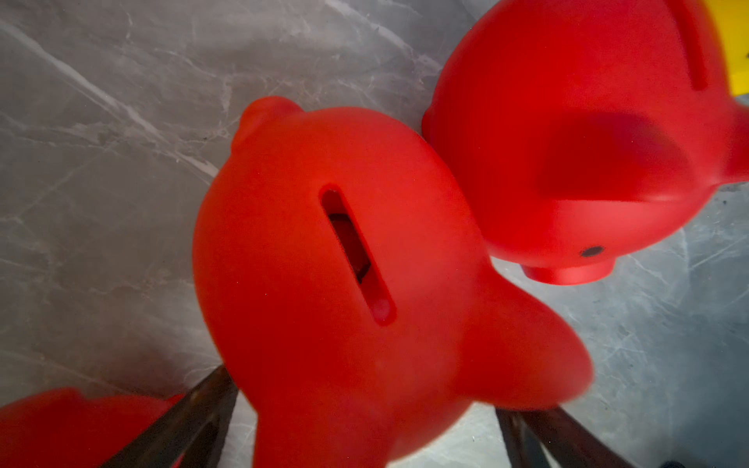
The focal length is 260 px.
Please state the horizontal and vertical adjustment that aligns the gripper's axis with the red plastic piggy bank at column 586, row 125.
Answer: Move 6.3 cm right and 7.9 cm up to align with the red plastic piggy bank at column 586, row 125.
How far ahead of the fingertips is the red plastic piggy bank at column 586, row 125, measured along the gripper's pointing direction?
Answer: 1.8 cm more.
